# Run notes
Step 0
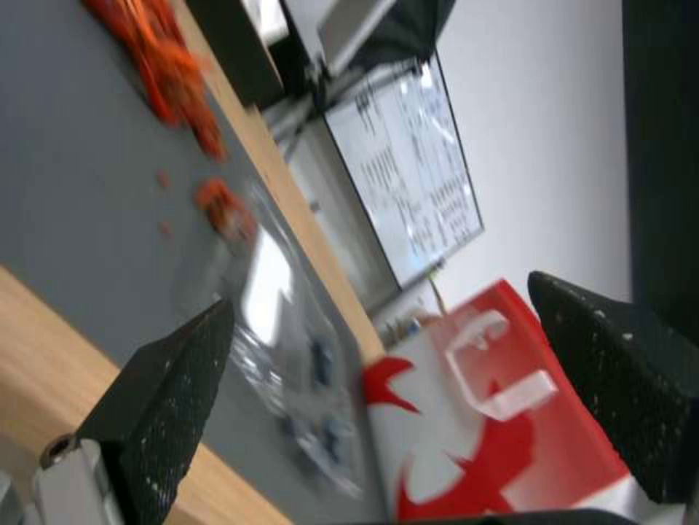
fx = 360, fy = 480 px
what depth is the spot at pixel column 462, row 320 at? about 59.4 cm
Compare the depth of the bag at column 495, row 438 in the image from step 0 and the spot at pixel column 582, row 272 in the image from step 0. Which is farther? the spot at pixel column 582, row 272 in the image from step 0
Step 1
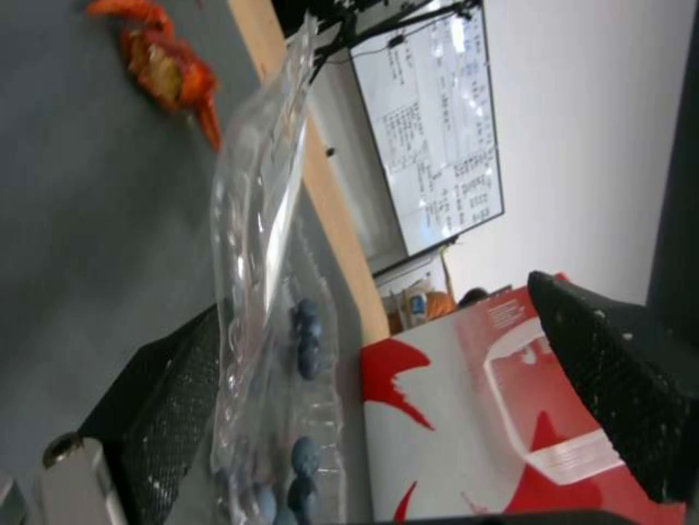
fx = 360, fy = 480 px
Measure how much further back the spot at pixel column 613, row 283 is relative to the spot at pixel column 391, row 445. about 300.7 cm
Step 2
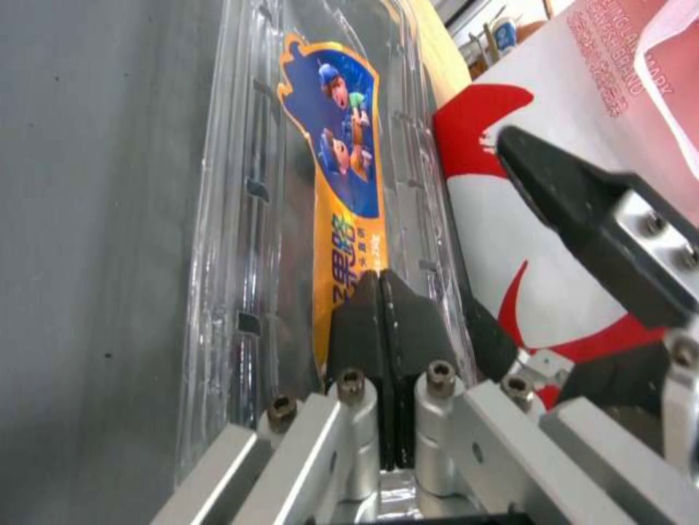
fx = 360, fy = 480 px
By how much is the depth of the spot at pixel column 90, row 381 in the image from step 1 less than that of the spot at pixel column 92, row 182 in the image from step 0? 9.6 cm
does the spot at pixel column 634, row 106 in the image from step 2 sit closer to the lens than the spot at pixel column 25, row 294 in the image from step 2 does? no
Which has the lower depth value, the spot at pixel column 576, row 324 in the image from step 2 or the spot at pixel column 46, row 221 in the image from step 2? the spot at pixel column 46, row 221 in the image from step 2
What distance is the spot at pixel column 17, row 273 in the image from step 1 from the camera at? about 10.8 cm
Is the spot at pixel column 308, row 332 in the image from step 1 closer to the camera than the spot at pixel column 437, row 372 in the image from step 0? yes
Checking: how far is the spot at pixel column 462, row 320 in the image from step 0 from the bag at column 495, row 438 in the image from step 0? about 16.8 cm
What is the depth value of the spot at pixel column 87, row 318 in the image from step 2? about 9.4 cm
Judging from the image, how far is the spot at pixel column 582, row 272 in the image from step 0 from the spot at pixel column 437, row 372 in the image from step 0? about 376.4 cm
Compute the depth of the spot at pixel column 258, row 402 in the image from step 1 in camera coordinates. about 21.9 cm
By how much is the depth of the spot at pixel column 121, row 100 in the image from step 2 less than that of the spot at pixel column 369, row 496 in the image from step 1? 26.5 cm
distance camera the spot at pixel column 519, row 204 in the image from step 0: about 318.4 cm
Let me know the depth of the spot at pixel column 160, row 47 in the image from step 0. about 30.8 cm
